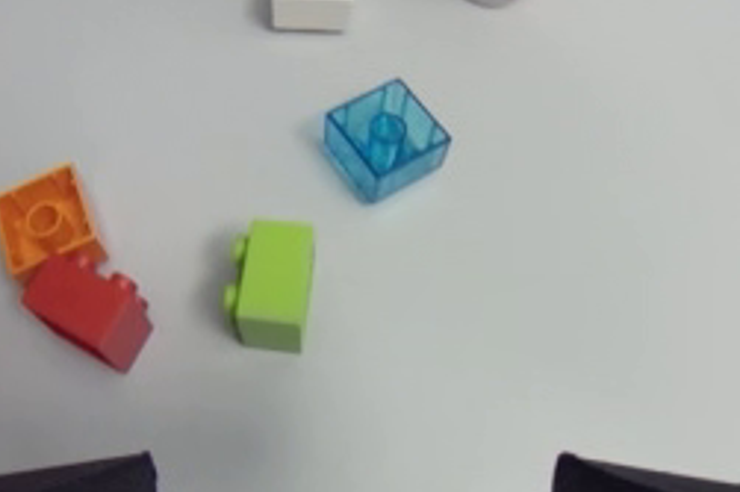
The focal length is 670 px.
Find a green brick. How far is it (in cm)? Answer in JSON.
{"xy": [266, 301], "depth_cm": 18.9}
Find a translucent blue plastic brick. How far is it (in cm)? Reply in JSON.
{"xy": [384, 139], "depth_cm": 22.4}
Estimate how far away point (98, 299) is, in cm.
18.5
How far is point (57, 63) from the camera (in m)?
0.250
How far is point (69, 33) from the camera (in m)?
0.256
